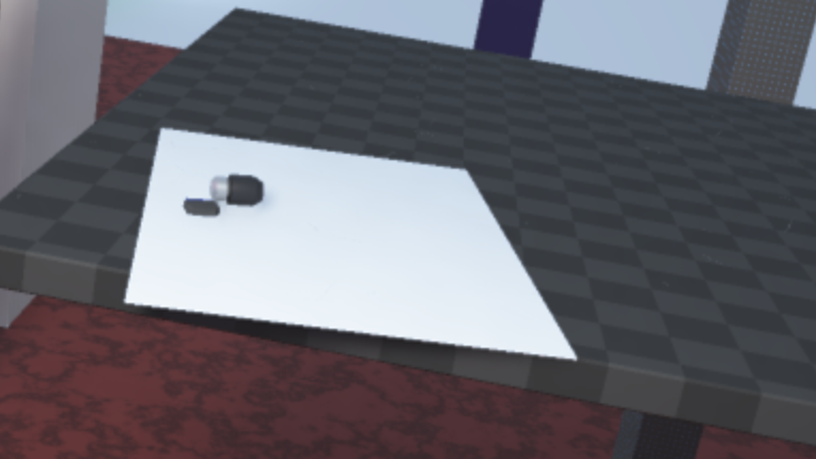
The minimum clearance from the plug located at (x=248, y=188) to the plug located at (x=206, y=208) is 0.5 cm.
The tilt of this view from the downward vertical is 73°.
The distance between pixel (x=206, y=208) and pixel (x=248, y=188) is 4.5 cm.
